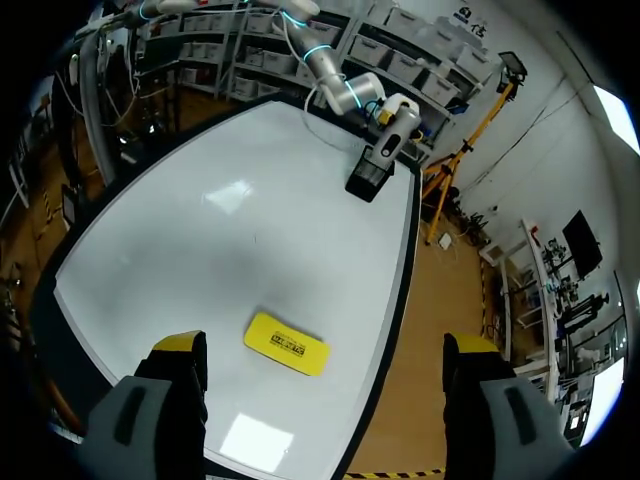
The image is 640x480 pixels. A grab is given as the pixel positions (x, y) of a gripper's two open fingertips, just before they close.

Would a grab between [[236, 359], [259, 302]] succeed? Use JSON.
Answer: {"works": false, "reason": "off_balance"}

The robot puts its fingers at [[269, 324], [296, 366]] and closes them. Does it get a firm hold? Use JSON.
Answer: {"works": false, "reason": "too_narrow"}

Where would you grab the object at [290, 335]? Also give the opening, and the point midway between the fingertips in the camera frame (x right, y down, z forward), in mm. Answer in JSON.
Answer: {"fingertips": [[274, 369], [296, 325]], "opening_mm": 72, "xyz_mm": [-54, 139, 260]}

